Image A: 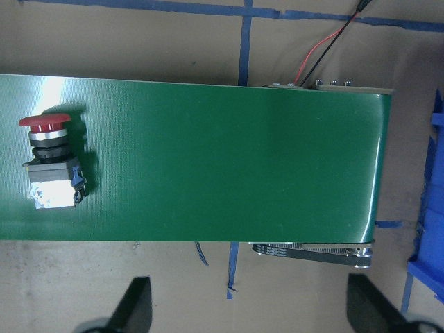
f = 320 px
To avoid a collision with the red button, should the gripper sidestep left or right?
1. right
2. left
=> 1.
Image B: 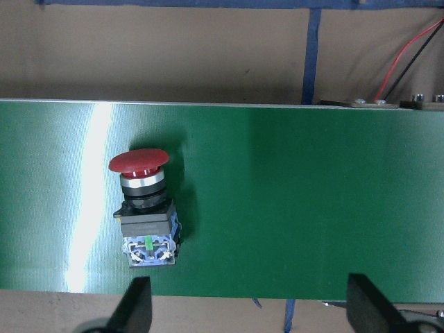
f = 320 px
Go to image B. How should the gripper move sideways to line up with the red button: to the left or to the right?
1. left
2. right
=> 1.
